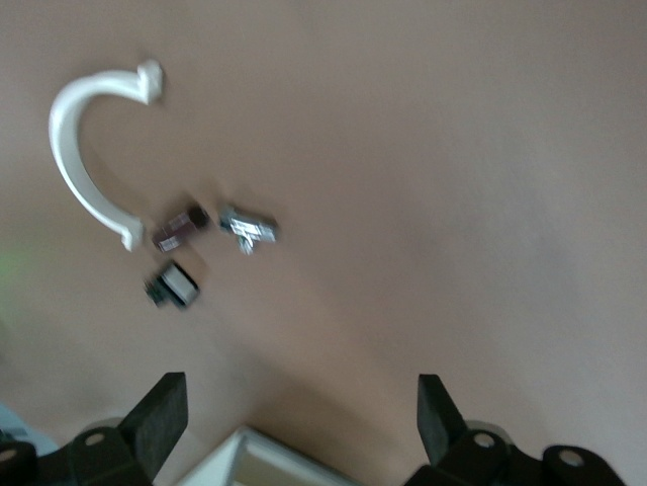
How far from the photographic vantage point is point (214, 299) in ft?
1.596

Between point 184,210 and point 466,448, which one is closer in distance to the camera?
point 466,448

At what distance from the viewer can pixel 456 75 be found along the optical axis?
0.312 m

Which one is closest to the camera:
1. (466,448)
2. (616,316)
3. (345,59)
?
(466,448)

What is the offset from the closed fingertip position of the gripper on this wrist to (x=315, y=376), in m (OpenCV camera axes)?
(-0.004, 0.113, 0.368)

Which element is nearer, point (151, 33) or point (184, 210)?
point (151, 33)

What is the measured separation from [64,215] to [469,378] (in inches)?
20.72

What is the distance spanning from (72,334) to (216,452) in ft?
0.991

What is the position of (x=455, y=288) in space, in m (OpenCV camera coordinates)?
(0.138, 0.044, 0.420)

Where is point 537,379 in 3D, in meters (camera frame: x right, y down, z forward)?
(0.255, 0.160, 0.471)

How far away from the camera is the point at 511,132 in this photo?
1.076ft

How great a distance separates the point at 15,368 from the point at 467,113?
0.769m

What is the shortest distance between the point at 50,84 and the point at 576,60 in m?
0.460

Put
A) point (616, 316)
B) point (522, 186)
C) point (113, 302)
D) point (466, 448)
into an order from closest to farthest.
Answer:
point (466, 448) → point (522, 186) → point (616, 316) → point (113, 302)

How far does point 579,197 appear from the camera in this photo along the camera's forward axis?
13.68 inches

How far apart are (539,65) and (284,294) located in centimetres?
33.2

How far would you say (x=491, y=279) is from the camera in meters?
0.407

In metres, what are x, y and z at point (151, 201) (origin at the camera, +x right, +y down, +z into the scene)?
(-0.191, -0.049, 0.424)

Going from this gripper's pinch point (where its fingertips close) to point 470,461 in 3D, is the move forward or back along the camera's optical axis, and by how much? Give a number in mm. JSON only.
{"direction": "back", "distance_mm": 68}

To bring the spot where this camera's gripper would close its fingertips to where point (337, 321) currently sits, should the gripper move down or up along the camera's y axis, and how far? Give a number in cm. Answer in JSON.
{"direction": "down", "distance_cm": 2.7}

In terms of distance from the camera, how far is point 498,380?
18.98 inches

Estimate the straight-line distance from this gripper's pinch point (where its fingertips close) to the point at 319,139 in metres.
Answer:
0.252

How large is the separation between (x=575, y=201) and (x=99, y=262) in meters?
0.529

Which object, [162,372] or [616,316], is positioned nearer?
[616,316]

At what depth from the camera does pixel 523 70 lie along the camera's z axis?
0.303 meters

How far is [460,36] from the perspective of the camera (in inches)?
11.71

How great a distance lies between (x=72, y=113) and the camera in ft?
1.225
